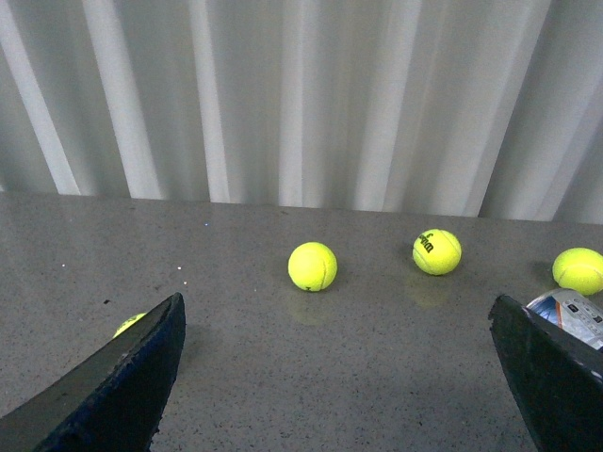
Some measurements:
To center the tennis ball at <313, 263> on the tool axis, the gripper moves 0.8 cm to the right and 21.5 cm down.
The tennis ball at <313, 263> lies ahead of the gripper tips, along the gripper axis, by 33.2 cm.
